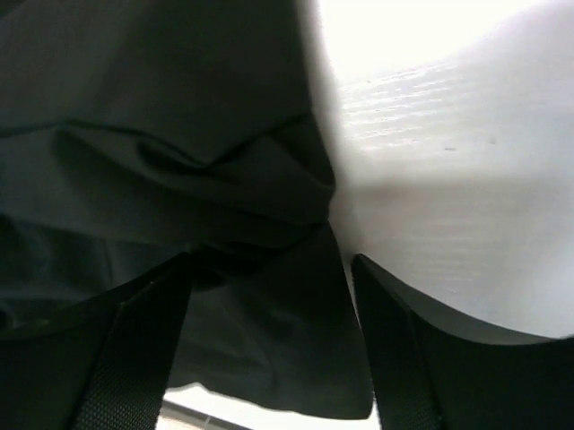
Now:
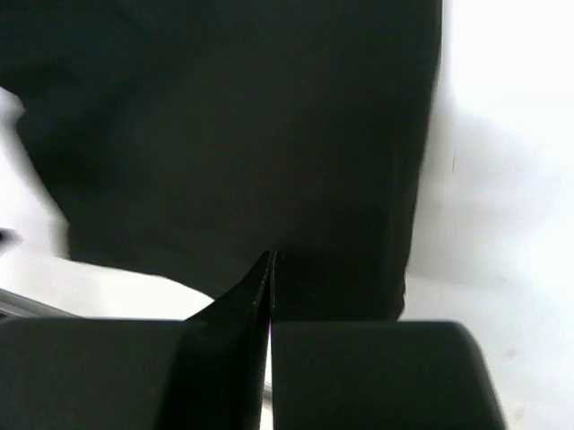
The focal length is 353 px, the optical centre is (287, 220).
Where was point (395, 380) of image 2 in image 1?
on the gripper
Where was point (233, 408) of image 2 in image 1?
on the gripper
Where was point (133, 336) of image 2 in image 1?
on the gripper
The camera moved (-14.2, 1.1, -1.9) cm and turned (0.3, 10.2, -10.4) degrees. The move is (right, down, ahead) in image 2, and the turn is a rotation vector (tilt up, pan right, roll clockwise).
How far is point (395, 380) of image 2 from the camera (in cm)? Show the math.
In image 1: it moves with the camera, so can't triangulate
Depth by eye ≈ 3.0 cm
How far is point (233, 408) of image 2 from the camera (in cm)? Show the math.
In image 1: it moves with the camera, so can't triangulate
Depth by eye ≈ 6.0 cm
